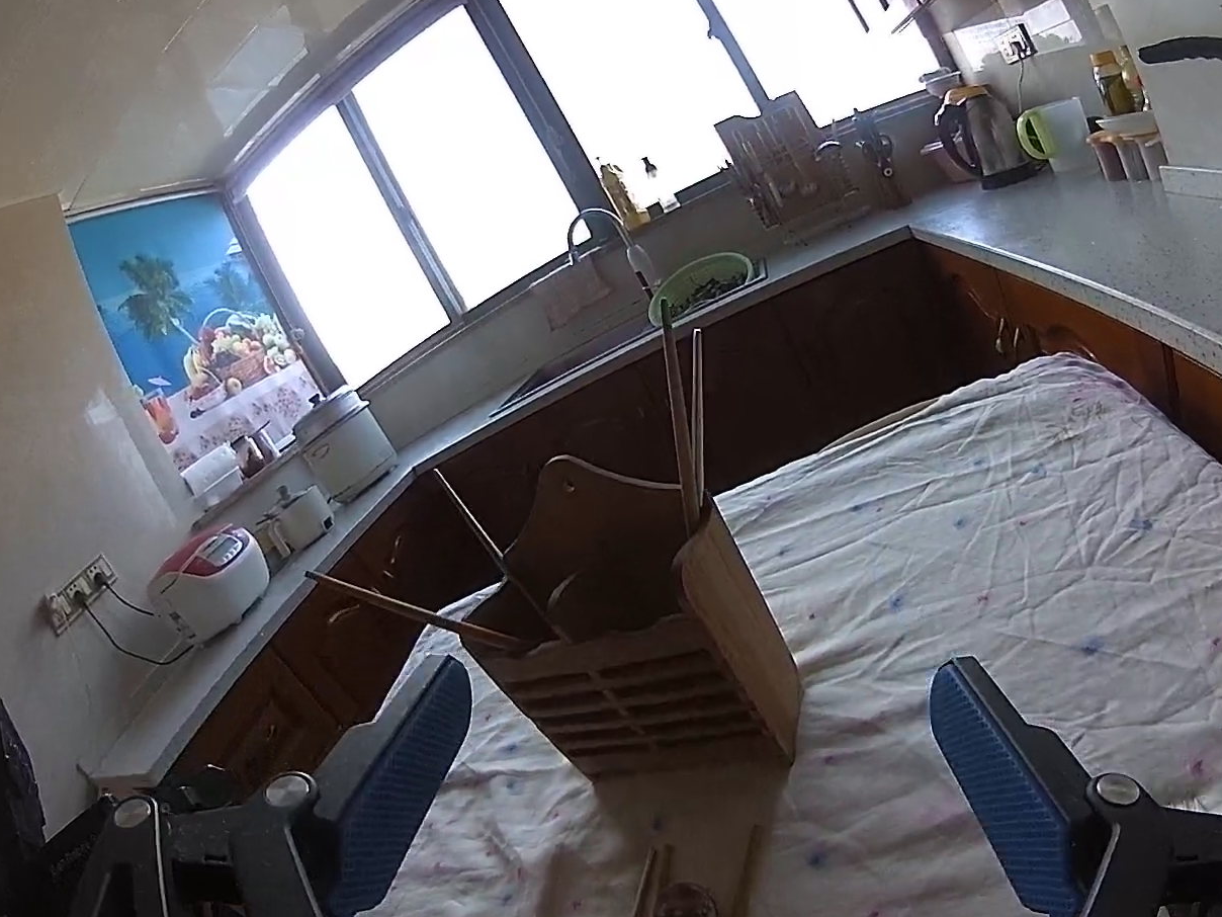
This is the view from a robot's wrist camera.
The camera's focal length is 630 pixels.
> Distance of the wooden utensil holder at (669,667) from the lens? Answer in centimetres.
29.4 cm
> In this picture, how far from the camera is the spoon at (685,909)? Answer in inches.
9.5 in
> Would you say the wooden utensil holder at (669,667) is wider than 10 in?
No
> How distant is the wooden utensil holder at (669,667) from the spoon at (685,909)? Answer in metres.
0.120 m
